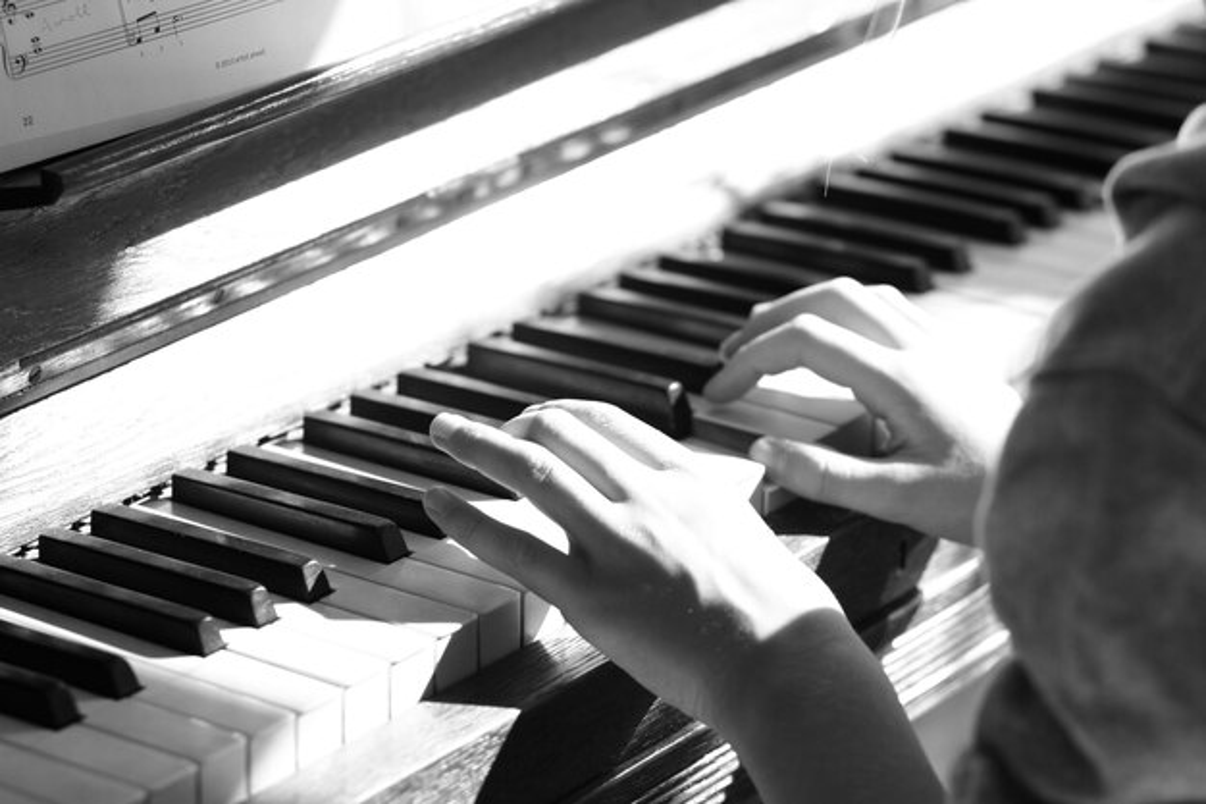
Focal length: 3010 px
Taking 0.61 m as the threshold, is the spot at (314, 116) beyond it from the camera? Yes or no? yes
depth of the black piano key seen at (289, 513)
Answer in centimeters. 102.9 cm
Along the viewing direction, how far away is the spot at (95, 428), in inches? 40.9 in
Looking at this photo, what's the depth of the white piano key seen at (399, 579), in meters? 0.994 m
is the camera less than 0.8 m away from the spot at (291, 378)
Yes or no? no
